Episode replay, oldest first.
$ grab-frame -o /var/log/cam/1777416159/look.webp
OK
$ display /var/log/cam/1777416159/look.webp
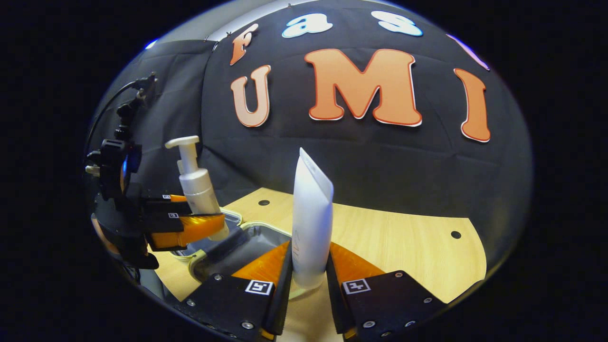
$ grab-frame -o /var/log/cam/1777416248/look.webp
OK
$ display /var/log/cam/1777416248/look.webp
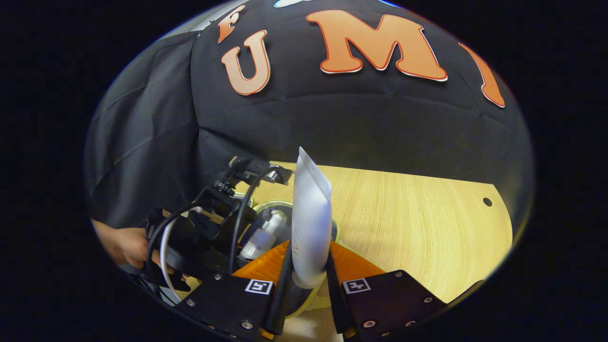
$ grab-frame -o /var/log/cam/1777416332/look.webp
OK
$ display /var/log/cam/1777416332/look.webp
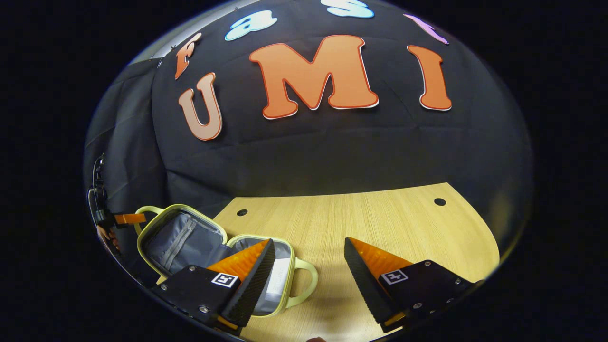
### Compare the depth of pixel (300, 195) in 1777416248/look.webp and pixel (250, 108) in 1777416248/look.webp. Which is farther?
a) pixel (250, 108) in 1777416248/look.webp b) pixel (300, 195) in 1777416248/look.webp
a) pixel (250, 108) in 1777416248/look.webp

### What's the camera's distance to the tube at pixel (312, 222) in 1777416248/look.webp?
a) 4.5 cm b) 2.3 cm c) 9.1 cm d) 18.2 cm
c) 9.1 cm

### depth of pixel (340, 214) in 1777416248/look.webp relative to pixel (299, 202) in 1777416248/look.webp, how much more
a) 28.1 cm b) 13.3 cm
a) 28.1 cm

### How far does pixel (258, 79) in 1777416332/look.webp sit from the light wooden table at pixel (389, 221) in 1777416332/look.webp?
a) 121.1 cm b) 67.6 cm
b) 67.6 cm

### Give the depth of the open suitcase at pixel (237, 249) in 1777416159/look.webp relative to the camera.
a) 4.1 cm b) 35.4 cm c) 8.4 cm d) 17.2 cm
b) 35.4 cm

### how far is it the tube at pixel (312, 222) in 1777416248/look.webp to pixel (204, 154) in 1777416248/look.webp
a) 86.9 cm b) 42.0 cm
a) 86.9 cm

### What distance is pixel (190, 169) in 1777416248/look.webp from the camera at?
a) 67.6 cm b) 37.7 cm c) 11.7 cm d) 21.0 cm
a) 67.6 cm

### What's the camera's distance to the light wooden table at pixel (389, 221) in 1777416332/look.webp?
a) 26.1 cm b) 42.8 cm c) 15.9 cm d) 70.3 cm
b) 42.8 cm

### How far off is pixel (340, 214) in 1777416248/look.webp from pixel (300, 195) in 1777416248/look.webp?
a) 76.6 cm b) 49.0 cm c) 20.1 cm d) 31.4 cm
d) 31.4 cm

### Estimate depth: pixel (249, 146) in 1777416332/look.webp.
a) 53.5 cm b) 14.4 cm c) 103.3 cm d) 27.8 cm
a) 53.5 cm

